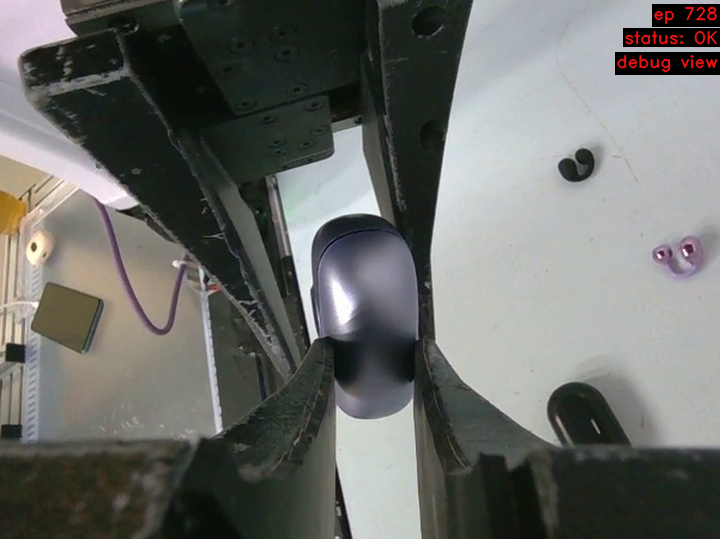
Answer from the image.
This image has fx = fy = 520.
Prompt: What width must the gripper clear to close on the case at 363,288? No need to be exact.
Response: 3 cm

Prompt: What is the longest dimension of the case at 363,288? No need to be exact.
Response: 6 cm

